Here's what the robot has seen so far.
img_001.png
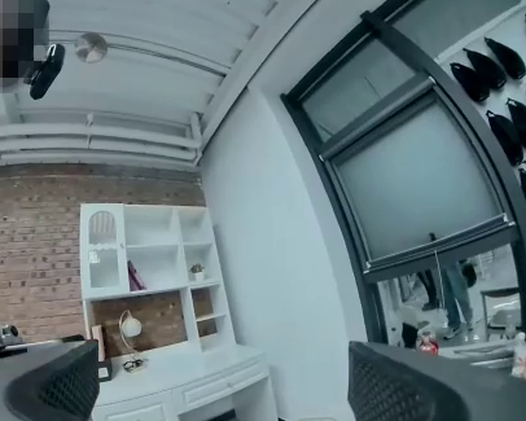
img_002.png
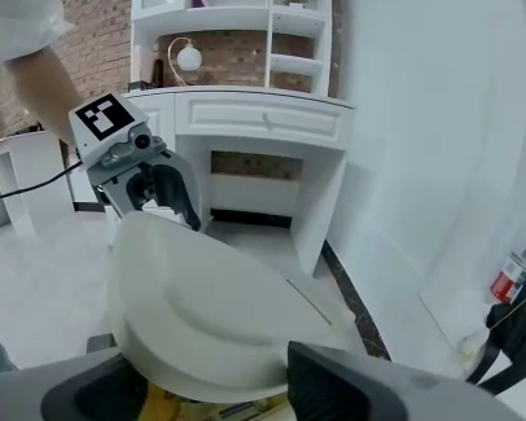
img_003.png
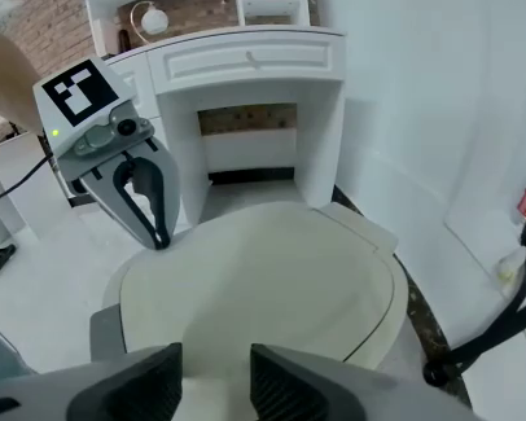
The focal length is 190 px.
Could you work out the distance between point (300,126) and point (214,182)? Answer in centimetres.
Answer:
67 cm
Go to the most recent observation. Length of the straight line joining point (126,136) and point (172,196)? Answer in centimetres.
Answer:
8 cm
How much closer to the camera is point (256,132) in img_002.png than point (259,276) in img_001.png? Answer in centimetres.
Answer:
72 cm
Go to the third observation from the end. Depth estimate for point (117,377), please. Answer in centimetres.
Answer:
64 cm
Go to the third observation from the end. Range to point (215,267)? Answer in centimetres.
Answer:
148 cm
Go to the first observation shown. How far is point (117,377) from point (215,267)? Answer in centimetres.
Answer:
105 cm
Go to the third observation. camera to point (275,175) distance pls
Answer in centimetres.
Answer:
142 cm
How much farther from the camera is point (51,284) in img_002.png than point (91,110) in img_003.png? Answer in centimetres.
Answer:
42 cm
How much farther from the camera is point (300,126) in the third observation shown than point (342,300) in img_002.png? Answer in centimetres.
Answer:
36 cm
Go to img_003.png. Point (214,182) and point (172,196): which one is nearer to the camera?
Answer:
point (172,196)
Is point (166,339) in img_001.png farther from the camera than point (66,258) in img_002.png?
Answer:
yep
